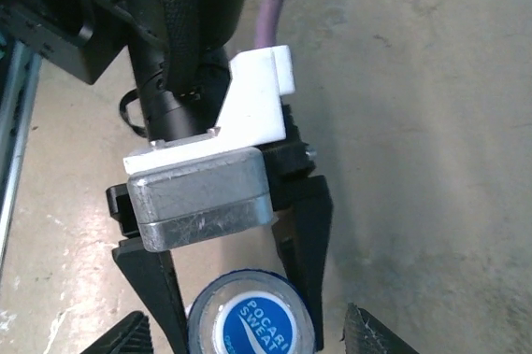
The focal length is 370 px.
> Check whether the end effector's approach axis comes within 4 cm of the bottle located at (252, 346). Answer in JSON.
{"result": false}
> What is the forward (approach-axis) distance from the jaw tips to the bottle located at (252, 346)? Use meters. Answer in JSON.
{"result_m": 0.039}
